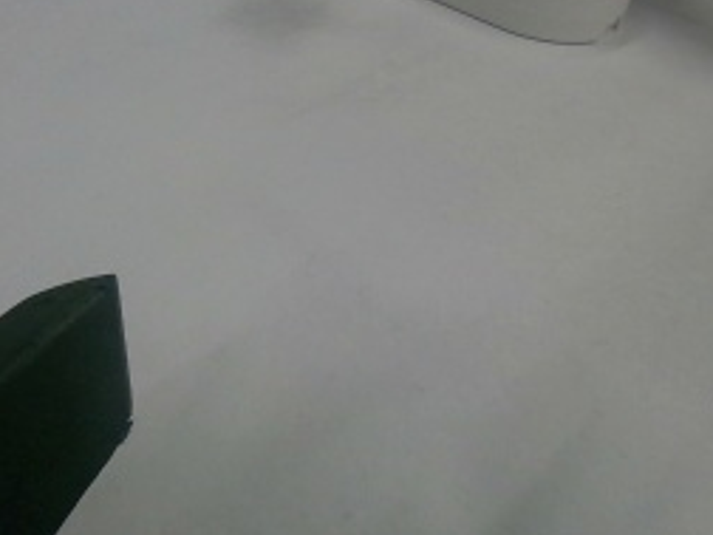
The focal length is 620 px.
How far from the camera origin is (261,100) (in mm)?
271

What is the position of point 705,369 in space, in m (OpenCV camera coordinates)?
(0.109, 0.032, 0.190)

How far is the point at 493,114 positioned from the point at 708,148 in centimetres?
10.1

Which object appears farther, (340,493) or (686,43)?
(686,43)

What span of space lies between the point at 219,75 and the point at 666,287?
0.686ft

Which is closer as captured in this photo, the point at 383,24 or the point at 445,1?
the point at 383,24

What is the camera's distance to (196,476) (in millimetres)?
152

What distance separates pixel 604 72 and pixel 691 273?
0.147 m

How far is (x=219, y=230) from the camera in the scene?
21.2 centimetres

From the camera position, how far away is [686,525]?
155 mm

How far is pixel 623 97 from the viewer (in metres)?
0.305

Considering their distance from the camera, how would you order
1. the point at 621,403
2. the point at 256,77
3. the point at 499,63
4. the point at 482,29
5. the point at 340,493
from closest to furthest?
the point at 340,493, the point at 621,403, the point at 256,77, the point at 499,63, the point at 482,29

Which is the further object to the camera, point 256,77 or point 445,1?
point 445,1

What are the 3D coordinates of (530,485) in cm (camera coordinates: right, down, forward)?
(4.5, 5.6, 15.8)

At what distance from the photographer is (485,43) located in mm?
331

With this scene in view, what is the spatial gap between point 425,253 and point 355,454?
8.0 cm

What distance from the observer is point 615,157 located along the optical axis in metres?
0.267

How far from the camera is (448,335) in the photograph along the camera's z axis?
0.623 ft

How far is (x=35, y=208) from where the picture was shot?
0.695 ft

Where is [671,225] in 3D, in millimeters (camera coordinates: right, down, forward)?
(124, -17, 239)

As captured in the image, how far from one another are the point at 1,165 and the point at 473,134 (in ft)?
0.617

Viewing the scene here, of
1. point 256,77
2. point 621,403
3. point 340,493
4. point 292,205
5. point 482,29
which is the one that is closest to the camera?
point 340,493

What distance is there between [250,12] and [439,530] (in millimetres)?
282
